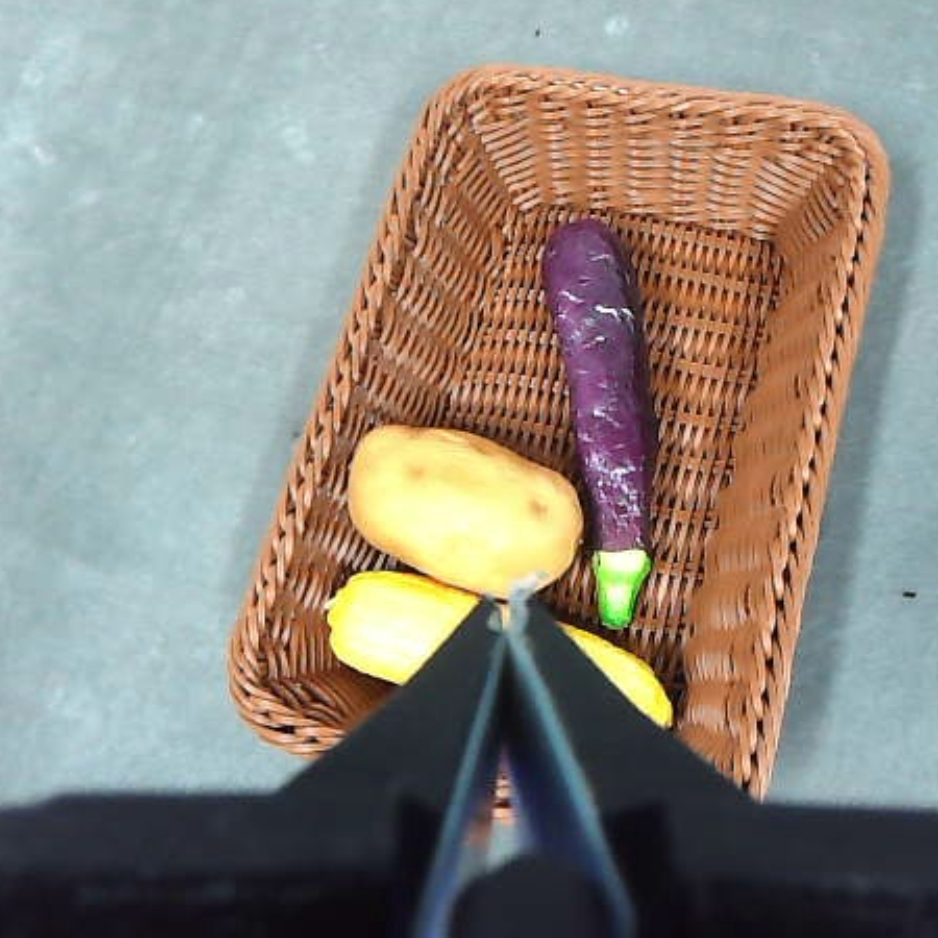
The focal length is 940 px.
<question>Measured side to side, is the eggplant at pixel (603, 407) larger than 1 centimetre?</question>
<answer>Yes.</answer>
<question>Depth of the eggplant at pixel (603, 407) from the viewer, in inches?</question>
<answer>Roughly 14.6 inches from the viewpoint.</answer>
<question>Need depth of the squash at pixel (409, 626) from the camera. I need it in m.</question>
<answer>Somewhere near 0.348 metres.</answer>
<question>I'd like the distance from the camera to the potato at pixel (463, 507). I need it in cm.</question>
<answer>The potato at pixel (463, 507) sits about 34.2 centimetres away.</answer>
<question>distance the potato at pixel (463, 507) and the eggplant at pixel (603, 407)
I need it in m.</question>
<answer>~0.071 metres</answer>
